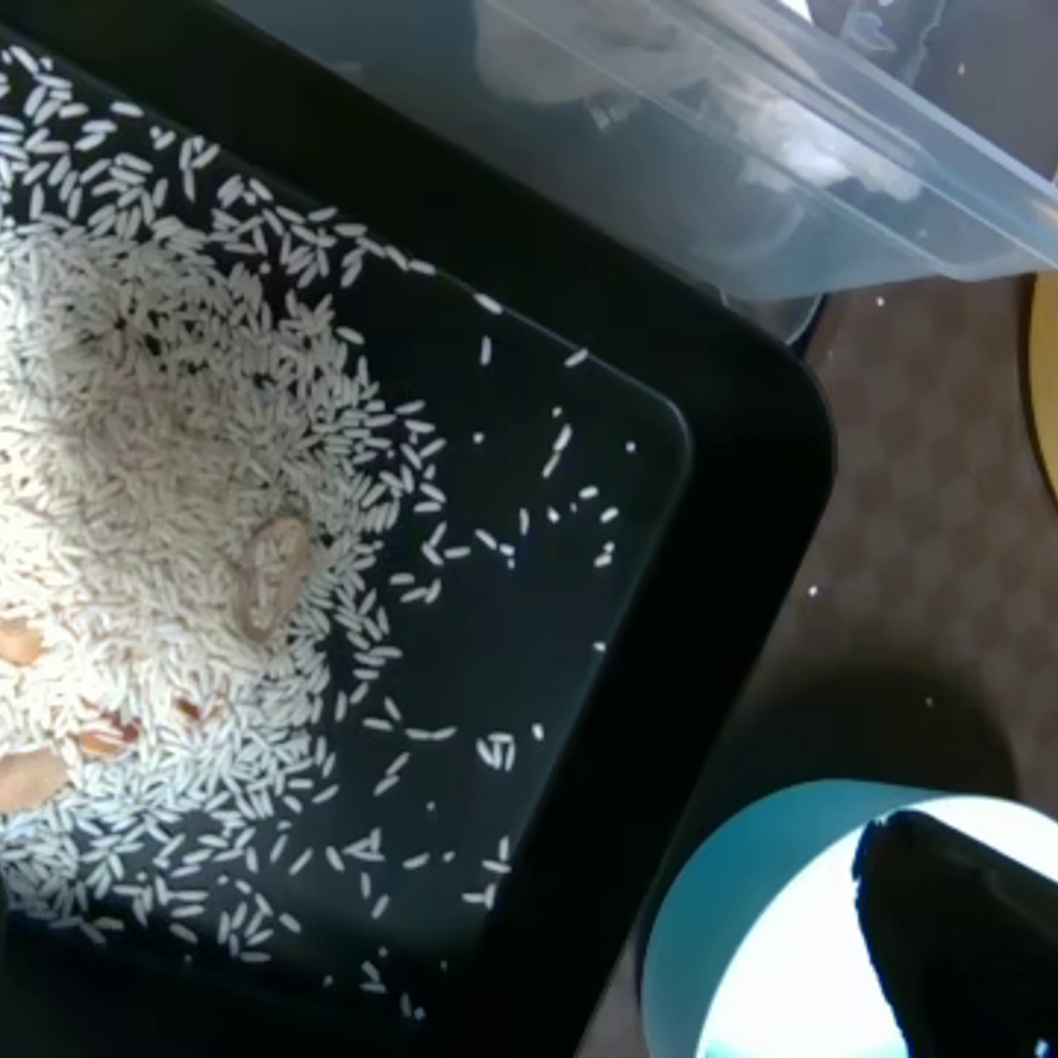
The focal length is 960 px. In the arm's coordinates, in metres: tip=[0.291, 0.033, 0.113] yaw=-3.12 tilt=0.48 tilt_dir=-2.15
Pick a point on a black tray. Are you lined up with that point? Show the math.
Black tray: at (242, 89)
Where the gripper would land: (265, 649)
Error right in the picture ≈ -0.007 m
Error up in the picture ≈ 0.112 m
Picture right, in the arm's axes = (cos(yaw), sin(yaw)) = (cos(-3.12), sin(-3.12)) = (-1.000, -0.022)
Picture up, in the arm's axes = (-sin(yaw), cos(yaw)) = (0.022, -1.000)
Move = error right × picture right + error up × picture up = -0.007 × (-1.000, -0.022) + 0.112 × (0.022, -1.000) = (0.009, -0.112) m
New position = tip + move = (0.291, 0.033) + (0.009, -0.112) = (0.300, -0.079) m
Distance to move = √(0.009² + (-0.112)²) = 0.112 m
Lined up (within 0.02 m)? 0.112 ≥ 0.02, so no
